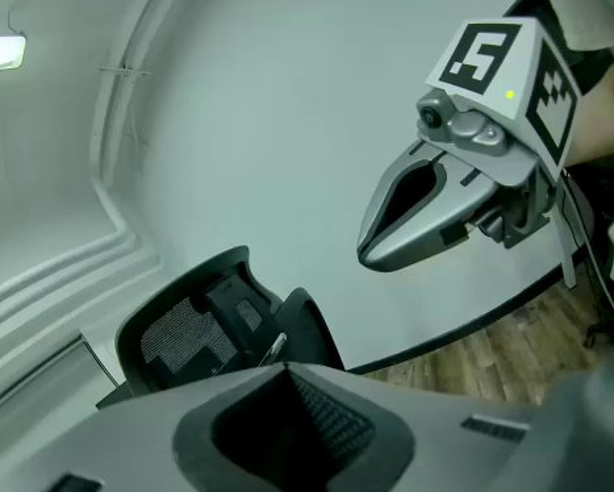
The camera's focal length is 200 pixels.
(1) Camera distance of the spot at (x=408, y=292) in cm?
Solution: Approximately 110.8 centimetres.
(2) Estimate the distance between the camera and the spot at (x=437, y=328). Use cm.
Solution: Looks like 109.3 centimetres.
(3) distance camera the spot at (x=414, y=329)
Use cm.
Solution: About 115.3 centimetres.
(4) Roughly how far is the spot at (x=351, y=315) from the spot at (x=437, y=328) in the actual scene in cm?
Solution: 56.1 centimetres
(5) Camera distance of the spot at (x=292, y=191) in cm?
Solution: It's 116.9 centimetres away.
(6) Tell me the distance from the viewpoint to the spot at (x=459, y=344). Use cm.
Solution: Close to 99.5 centimetres.
